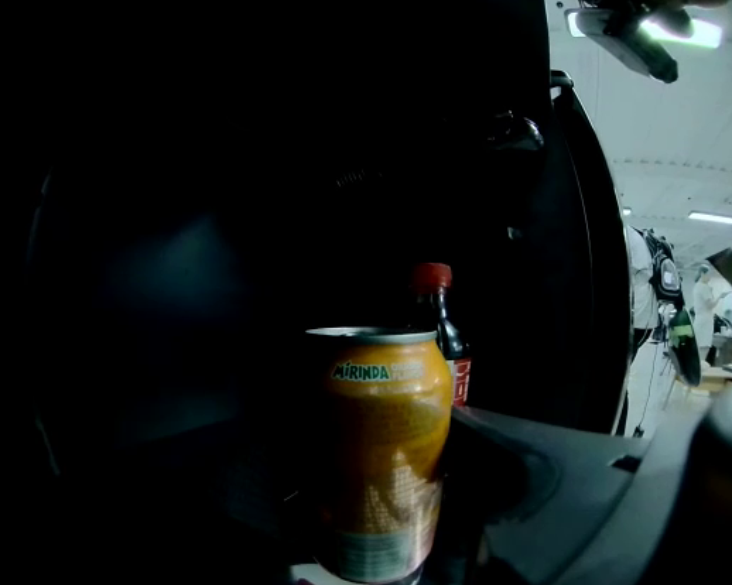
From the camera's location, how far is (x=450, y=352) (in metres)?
0.120

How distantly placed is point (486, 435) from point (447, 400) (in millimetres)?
19

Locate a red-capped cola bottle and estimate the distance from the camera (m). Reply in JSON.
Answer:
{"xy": [438, 317], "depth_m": 0.135}

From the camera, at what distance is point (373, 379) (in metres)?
0.062

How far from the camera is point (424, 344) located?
0.073 meters

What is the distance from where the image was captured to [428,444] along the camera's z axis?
62 millimetres

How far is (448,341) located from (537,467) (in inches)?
3.53

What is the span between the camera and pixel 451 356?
0.119 meters

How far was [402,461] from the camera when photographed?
57mm

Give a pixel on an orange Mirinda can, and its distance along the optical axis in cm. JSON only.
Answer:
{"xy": [378, 440], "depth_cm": 5.7}

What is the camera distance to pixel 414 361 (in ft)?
0.218

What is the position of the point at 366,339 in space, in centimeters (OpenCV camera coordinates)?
(0.0, 1.5, 6.7)

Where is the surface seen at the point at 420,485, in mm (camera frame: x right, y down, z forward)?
(20, 70, 58)

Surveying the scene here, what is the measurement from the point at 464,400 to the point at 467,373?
1.8 centimetres

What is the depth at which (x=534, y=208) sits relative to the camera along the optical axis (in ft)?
0.470
